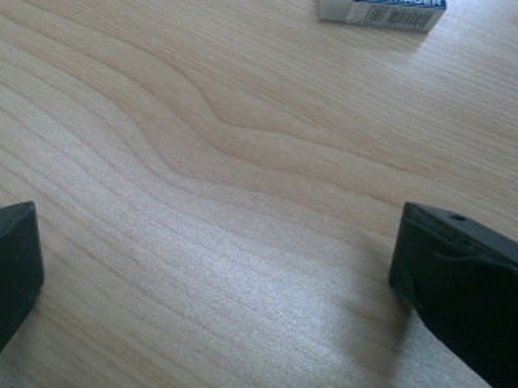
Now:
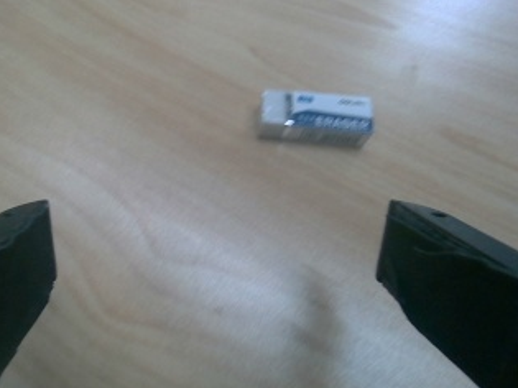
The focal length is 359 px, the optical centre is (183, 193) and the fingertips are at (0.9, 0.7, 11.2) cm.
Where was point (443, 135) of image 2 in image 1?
[516, 24]
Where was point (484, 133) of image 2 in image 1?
out of view
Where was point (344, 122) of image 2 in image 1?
out of view
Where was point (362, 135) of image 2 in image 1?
[433, 15]
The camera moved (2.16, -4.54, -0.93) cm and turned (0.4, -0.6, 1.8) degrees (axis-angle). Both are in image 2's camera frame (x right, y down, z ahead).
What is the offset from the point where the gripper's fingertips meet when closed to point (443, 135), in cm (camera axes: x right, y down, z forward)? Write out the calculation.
Same point in image 1: (516, 24)
Lens distortion: small
Without the rotation = (516, 24) rotated by (-0.4, 0.6, -1.8) degrees = (516, 15)
Parallax in y = 15 − 135 = -120 px
Pixels from centre = 15 − 193 = -178 px
Depth = (focal length × move down − pixels from centre × move ahead) ÷ parallax = (359 × (-4.54) − (-178) × (-0.93)) ÷ (-120) = (-1629.86 − 165.54) ÷ (-120) = -1795.4 ÷ (-120) = 15.0 cm
Right of the camera = (x − centre x) × depth ÷ focal length = (443 − 183) × 15.0 ÷ 359 = 10.9 cm
Down from the camera = (y − centre y) × depth ÷ focal length = (135 − 193) × 15.0 ÷ 359 = -2.4 cm
From the fingertips = (right, down, depth) − fingertips = (10.9, -2.4, 15.0) − (0.9, 0.7, 11.2) = (10.0, -3.1, 3.8) cm
Is that point where the fingertips would close? no
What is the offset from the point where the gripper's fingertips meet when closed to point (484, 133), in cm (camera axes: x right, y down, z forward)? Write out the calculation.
Same point in image 1: out of view, so can't triangulate
Estimated depth ≈ 14.8 cm
Right of the camera ≈ 12.6 cm
Down from the camera ≈ -2.5 cm
From the fingertips = (right, down, depth) − fingertips = (12.6, -2.5, 14.8) − (0.9, 0.7, 11.2) = (11.7, -3.2, 3.6) cm
Is that point where the fingertips would close? no
